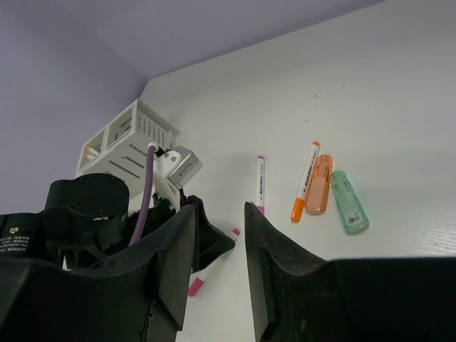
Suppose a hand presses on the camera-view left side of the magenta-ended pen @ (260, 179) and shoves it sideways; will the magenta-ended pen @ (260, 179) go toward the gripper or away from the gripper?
away from the gripper
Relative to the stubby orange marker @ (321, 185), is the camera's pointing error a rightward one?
no
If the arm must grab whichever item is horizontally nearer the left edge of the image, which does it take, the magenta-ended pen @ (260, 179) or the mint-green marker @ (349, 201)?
the magenta-ended pen
